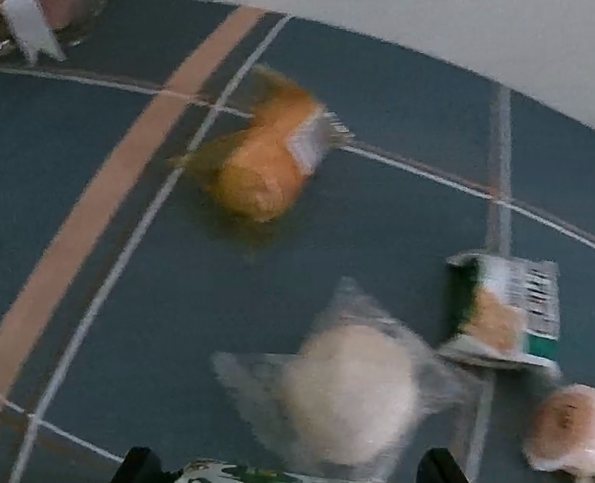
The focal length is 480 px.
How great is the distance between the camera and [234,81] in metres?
0.33

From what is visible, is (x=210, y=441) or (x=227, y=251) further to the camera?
(x=227, y=251)

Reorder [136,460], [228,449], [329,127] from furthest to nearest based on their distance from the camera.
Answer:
1. [329,127]
2. [228,449]
3. [136,460]

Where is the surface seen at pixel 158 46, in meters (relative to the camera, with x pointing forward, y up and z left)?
(0.350, 0.162, 0.109)

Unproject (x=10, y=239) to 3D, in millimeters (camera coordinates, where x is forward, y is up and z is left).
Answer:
(233, 8, 161)

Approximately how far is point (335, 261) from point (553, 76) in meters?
0.29

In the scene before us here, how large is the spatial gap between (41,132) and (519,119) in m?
0.36

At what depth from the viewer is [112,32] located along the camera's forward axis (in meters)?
0.36

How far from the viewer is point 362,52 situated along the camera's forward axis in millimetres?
377

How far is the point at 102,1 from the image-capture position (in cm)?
38.6

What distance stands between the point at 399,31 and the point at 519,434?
0.34m

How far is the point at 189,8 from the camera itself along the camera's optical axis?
15.42 inches

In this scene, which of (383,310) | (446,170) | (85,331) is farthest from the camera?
(446,170)

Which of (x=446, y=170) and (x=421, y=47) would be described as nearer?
(x=446, y=170)

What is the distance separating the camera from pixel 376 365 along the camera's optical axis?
0.571 ft

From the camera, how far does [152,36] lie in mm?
359

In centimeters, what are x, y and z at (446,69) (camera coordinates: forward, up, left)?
(38.4, 15.5, -12.9)

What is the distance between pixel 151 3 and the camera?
39.4 centimetres

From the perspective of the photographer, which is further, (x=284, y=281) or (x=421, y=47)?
(x=421, y=47)

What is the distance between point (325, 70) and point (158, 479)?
324 millimetres

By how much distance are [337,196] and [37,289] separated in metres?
0.17

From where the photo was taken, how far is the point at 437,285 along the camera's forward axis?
252 mm
